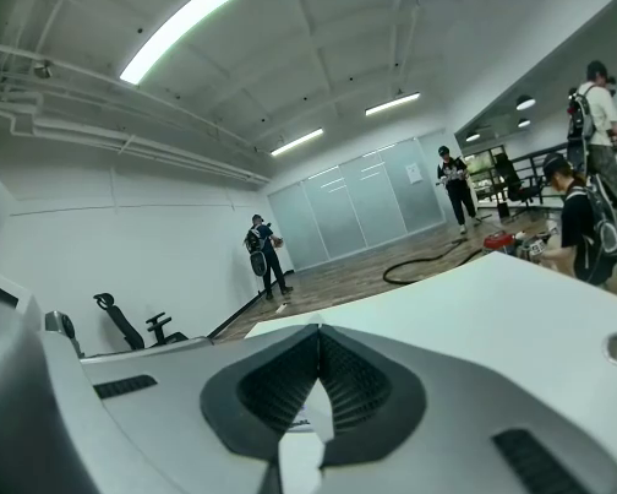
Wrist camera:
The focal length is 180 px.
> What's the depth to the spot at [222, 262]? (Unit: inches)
124.6 inches
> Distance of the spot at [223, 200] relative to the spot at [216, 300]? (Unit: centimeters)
205.2 centimeters
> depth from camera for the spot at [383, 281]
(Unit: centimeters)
233.5 centimeters
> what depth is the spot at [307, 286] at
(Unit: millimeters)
3452 millimeters
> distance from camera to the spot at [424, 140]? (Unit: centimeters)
363.1 centimeters
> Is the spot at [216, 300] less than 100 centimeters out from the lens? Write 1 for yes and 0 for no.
0
